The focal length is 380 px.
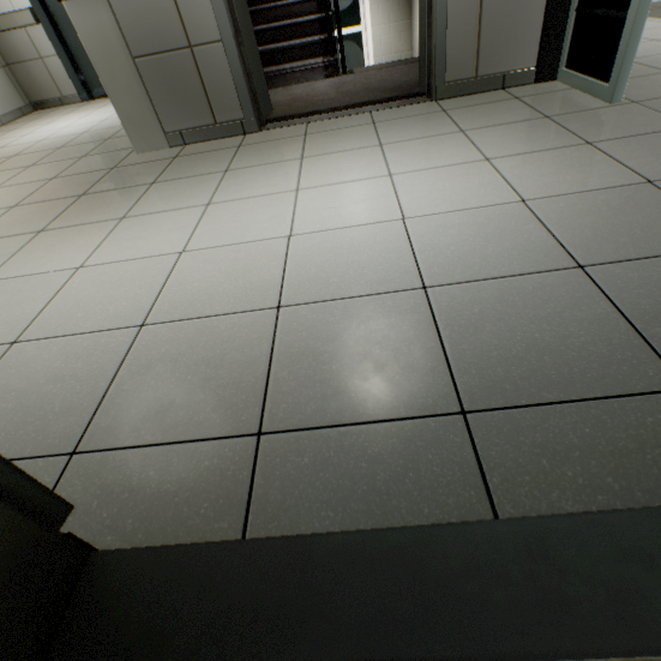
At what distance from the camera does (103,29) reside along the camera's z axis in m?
2.61

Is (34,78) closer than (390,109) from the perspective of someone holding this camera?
No

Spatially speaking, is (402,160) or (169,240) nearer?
(169,240)

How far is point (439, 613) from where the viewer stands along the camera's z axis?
0.62m

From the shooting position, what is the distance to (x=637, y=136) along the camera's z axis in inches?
73.6

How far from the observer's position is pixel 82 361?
1294 mm

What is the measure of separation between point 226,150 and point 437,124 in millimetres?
1511

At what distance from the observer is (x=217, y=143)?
302 centimetres

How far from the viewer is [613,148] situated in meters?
1.81

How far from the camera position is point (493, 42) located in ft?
8.75

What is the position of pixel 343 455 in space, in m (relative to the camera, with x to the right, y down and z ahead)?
(0.03, 0.29, 0.88)

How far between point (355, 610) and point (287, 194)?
6.09 feet

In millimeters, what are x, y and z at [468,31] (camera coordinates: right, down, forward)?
(961, -2079, 2626)

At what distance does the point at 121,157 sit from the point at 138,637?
3.44 m

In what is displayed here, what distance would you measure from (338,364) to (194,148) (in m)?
2.69

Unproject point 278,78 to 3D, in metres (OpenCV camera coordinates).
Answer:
(-0.57, -2.81, 4.26)

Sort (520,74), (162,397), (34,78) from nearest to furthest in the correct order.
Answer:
(162,397) → (520,74) → (34,78)

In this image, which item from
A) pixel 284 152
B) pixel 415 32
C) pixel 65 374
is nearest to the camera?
pixel 65 374

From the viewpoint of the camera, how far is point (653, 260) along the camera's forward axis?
1.18m

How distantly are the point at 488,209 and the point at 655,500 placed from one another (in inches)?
47.5

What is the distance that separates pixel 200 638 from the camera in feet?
2.14

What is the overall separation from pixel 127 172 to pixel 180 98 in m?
0.69

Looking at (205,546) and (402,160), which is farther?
(402,160)
